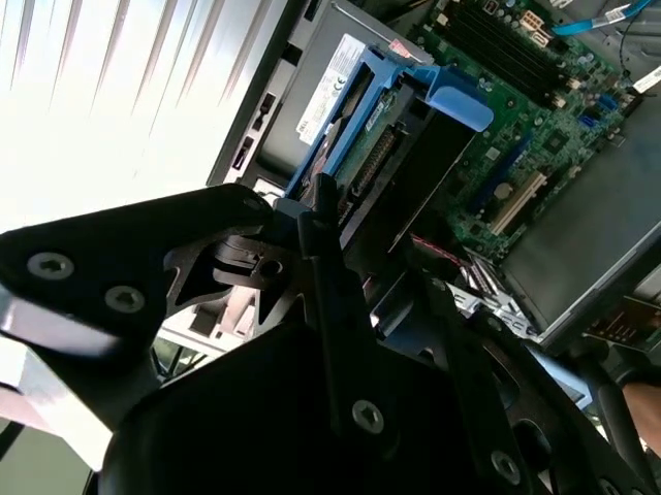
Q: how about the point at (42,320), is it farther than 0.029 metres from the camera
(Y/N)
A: Y
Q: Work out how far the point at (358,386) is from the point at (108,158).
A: 0.485 metres
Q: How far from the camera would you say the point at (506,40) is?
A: 0.392 metres
